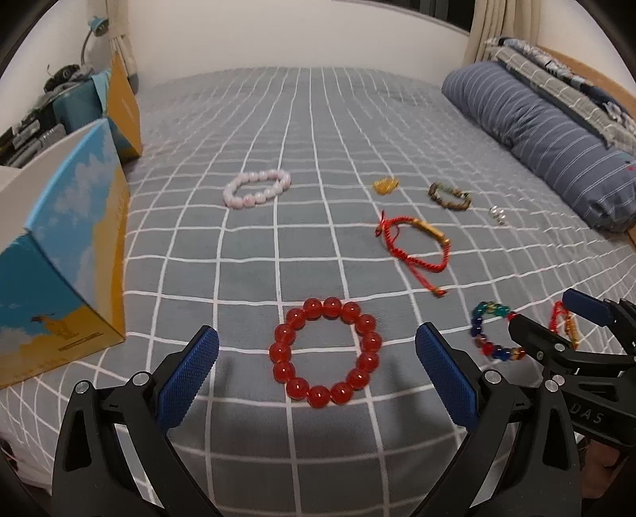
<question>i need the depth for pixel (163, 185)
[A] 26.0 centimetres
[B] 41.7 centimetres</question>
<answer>[A]</answer>
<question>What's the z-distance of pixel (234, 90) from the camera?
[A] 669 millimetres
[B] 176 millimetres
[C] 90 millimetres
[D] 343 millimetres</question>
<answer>[A]</answer>
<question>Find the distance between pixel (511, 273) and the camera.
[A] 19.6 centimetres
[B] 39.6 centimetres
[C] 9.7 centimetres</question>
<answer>[A]</answer>
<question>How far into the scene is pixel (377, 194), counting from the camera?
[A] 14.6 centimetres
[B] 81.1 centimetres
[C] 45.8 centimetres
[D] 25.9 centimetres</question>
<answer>[D]</answer>
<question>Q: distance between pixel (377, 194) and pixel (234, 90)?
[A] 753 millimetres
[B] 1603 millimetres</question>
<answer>[A]</answer>
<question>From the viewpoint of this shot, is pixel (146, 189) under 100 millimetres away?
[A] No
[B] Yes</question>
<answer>[A]</answer>
